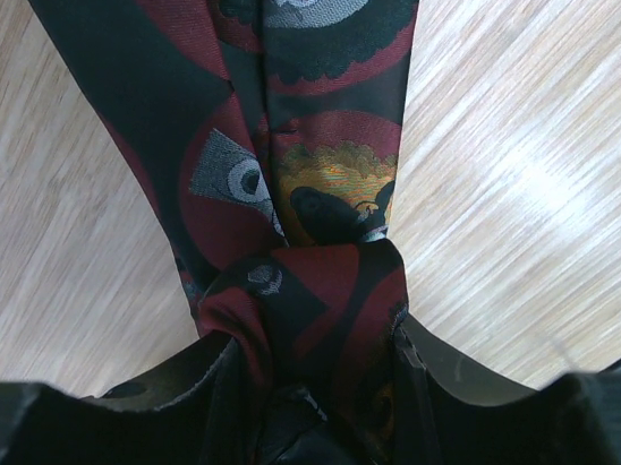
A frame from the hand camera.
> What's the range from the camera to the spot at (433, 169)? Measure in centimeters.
14.5 centimeters.
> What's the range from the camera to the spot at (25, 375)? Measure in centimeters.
17.7 centimeters.
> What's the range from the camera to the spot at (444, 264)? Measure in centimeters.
17.4 centimeters.
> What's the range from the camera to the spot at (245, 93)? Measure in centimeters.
10.4 centimeters.
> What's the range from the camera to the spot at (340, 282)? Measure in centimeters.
10.6 centimeters.
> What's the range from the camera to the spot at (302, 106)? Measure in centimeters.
10.6 centimeters.
